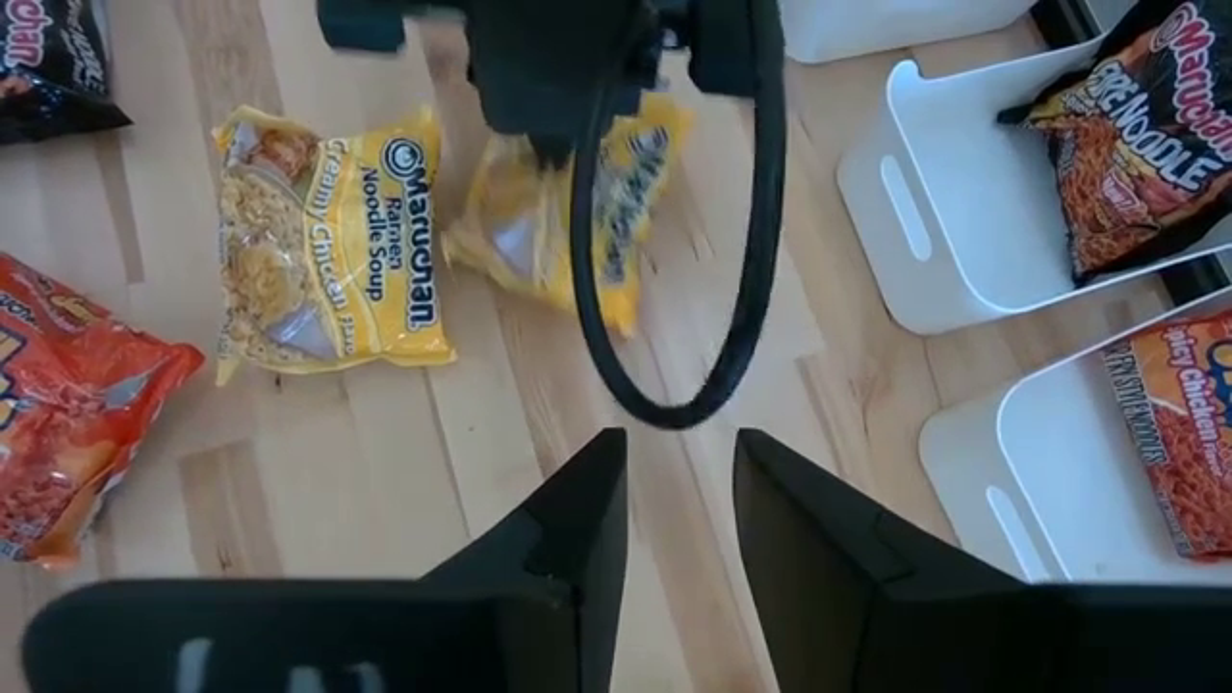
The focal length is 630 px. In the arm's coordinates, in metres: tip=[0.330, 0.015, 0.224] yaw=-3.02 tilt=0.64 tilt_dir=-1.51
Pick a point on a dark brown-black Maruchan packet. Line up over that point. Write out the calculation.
Dark brown-black Maruchan packet: pixel (1130, 114)
Going straight down, the gripper lands at: (627, 502)
Error right in the picture ≈ 0.265 m
Error up in the picture ≈ 0.199 m
Picture right, in the arm's axes = (cos(yaw), sin(yaw)) = (cos(-3.02), sin(-3.02)) = (-0.993, -0.121)
Picture up, in the arm's axes = (-sin(yaw), cos(yaw)) = (0.121, -0.993)
Move = error right × picture right + error up × picture up = 0.265 × (-0.993, -0.121) + 0.199 × (0.121, -0.993) = (-0.239, -0.230) m
New position = tip + move = (0.330, 0.015) + (-0.239, -0.230) = (0.091, -0.215) m
Distance to move = √((-0.239)² + (-0.230)²) = 0.332 m
Lined up to begin with (within 0.02 m)? 0.332 ≥ 0.02, so no
